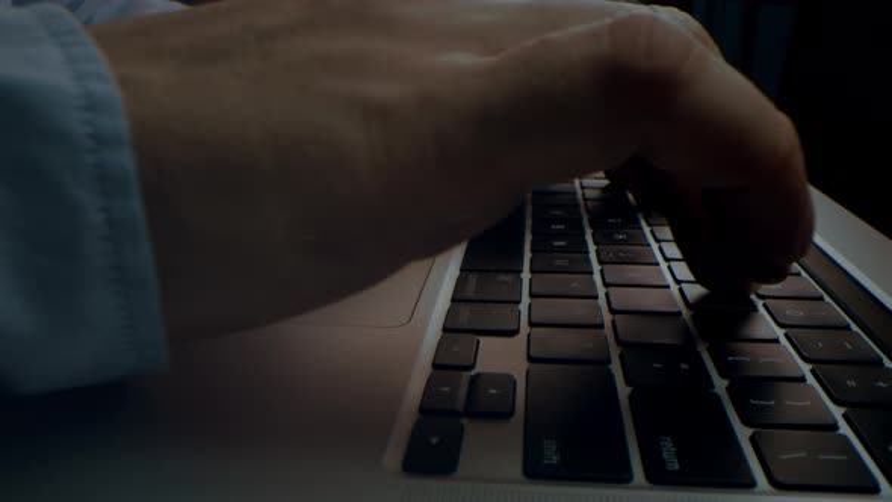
Q: Length of the black key at (812, 461)?
A: Approx. 0.7 inches
